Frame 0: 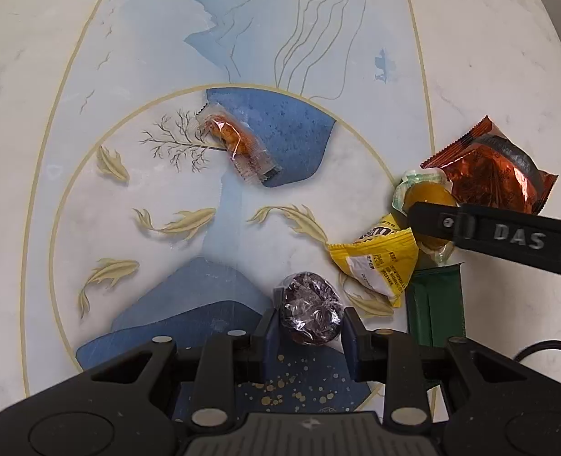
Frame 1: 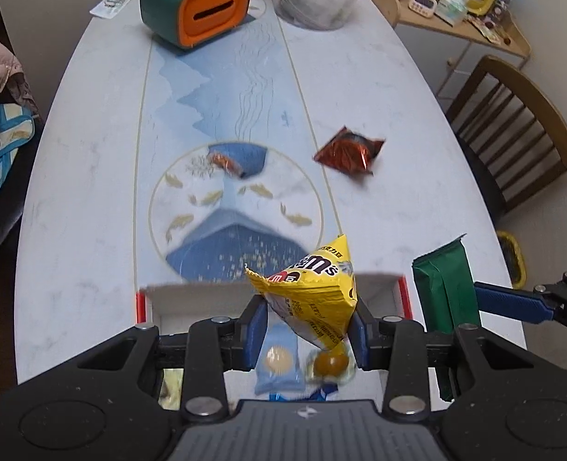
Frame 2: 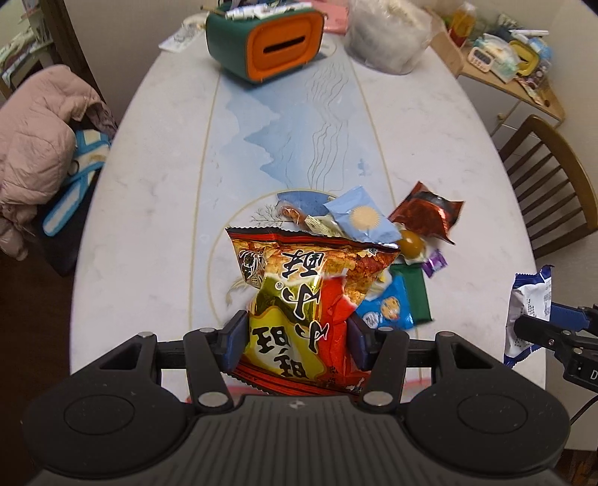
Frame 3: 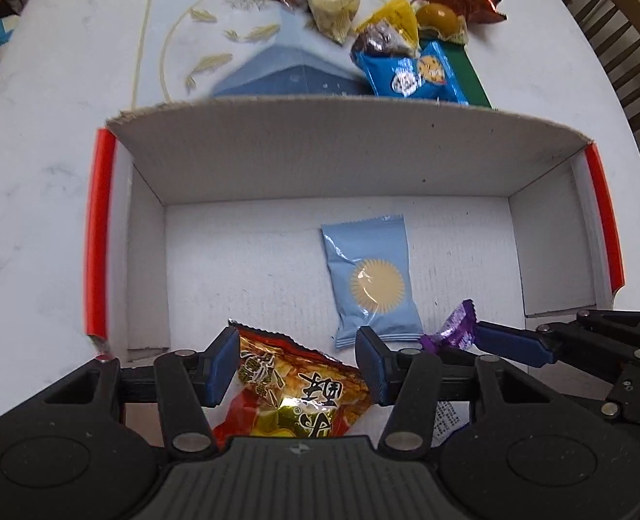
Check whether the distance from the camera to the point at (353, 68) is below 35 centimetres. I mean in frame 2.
no
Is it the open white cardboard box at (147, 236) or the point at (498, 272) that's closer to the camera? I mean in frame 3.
the open white cardboard box at (147, 236)
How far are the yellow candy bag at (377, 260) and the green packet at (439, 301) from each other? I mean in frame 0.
about 7.4 centimetres
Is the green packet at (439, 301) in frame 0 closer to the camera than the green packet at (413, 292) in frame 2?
yes
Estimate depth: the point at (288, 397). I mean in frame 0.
about 19.7 centimetres
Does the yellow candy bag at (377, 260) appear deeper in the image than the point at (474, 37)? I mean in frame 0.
no
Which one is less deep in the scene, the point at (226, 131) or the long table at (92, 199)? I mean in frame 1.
the long table at (92, 199)
